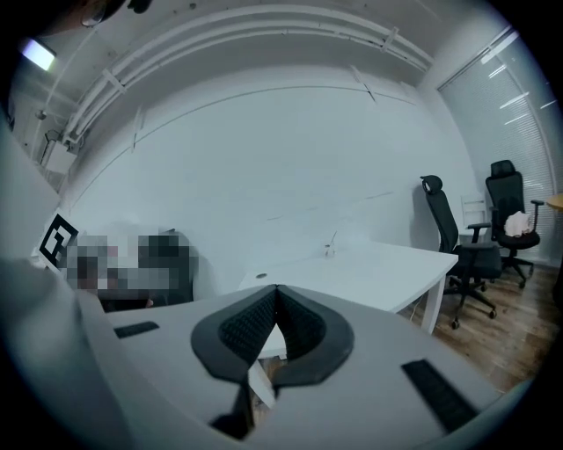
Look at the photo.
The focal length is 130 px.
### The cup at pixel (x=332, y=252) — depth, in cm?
76.6cm.

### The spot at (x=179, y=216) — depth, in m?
0.855m.

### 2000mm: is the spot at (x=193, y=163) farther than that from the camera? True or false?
False.

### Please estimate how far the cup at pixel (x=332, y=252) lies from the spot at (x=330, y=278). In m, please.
0.248m.

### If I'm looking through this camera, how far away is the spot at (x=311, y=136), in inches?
34.5in.

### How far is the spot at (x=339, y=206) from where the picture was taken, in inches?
34.3in.

